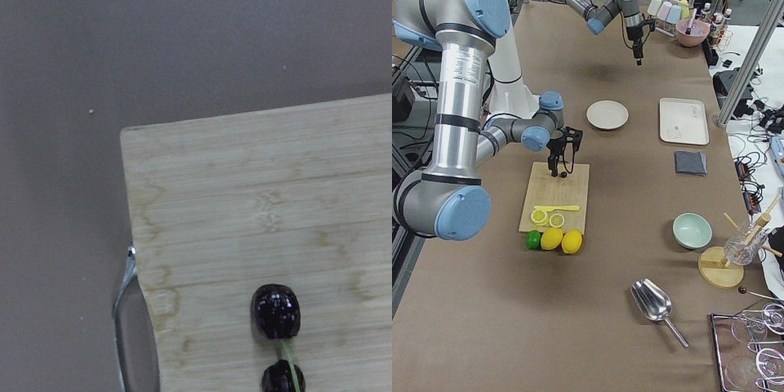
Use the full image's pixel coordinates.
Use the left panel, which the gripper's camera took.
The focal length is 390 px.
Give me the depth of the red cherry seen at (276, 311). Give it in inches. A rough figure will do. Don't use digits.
seven inches

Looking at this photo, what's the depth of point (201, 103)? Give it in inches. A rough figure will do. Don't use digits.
nine inches

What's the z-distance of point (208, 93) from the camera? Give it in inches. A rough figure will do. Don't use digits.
nine inches

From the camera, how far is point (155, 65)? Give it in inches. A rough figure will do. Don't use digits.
nine inches

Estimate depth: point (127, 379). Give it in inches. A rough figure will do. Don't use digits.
nine inches

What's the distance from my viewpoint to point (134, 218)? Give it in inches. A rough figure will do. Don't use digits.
eight inches

